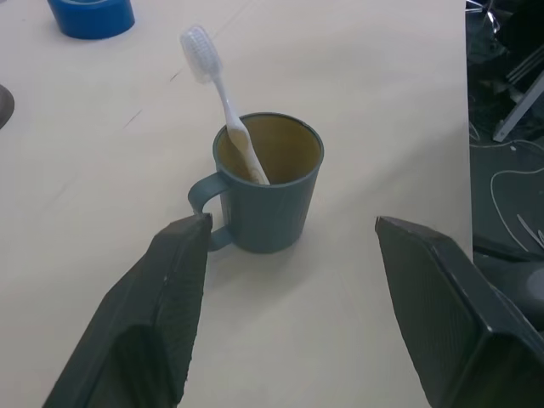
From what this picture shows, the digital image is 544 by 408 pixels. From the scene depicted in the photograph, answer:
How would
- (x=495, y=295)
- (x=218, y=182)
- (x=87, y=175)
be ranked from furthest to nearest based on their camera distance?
(x=87, y=175) > (x=218, y=182) > (x=495, y=295)

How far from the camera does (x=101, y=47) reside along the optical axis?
457 millimetres

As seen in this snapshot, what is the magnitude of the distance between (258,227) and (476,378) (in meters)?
0.18

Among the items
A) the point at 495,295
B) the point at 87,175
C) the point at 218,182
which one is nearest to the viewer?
the point at 495,295

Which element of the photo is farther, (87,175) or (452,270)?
(87,175)

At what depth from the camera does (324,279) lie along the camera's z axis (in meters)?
0.26

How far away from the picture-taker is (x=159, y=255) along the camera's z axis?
7.1 cm

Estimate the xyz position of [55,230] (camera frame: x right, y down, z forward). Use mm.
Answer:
(-182, 22, 280)

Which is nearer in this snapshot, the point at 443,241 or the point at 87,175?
the point at 443,241

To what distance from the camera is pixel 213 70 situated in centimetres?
20.7

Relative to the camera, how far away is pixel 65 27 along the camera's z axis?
1.484ft

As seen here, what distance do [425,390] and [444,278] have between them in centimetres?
3.0

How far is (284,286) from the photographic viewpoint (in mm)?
258

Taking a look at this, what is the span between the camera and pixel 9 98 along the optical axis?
372 mm

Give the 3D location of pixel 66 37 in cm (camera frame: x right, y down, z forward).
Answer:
(-29.1, -23.9, 46.9)

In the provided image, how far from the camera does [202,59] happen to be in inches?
7.95

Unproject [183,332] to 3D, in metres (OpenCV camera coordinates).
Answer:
(-0.019, 0.027, 0.071)

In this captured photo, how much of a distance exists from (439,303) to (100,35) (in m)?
0.55

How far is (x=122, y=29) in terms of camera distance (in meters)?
0.48

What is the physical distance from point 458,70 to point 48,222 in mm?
535

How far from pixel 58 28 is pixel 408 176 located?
52.4 centimetres

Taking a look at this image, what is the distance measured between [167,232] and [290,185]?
0.446 ft

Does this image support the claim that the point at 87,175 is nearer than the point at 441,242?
No
